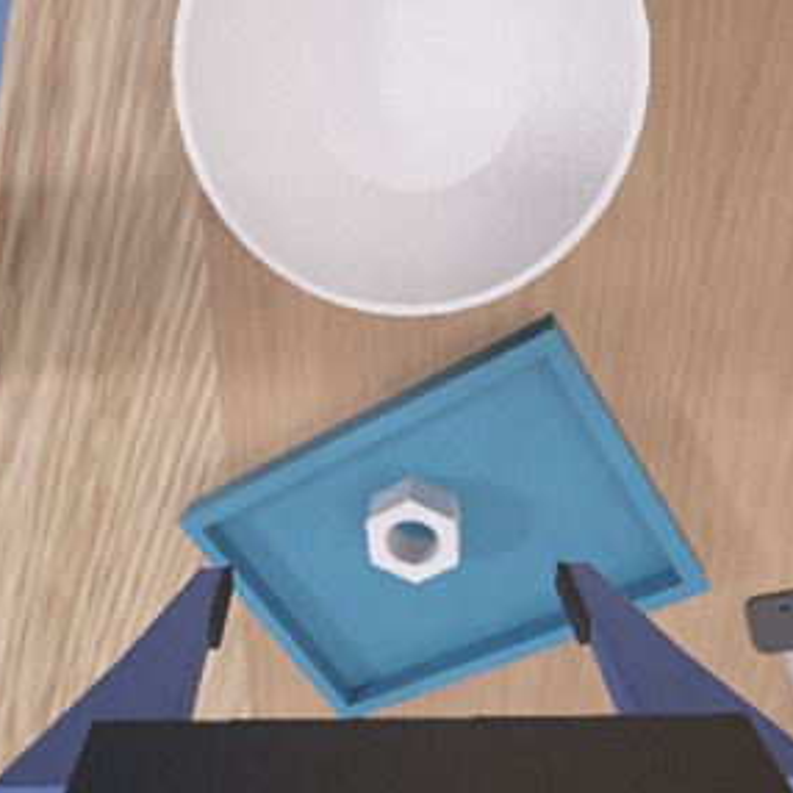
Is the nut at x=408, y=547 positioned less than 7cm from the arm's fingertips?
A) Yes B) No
B) No
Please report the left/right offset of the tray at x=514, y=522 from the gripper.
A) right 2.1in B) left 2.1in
A) right 2.1in
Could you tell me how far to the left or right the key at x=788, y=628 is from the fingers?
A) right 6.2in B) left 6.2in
A) right 6.2in
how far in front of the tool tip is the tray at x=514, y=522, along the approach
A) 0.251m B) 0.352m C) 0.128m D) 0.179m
C) 0.128m
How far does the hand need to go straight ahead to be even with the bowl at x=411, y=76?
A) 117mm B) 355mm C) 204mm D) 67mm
A) 117mm
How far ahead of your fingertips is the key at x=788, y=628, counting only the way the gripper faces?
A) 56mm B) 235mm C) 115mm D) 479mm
C) 115mm
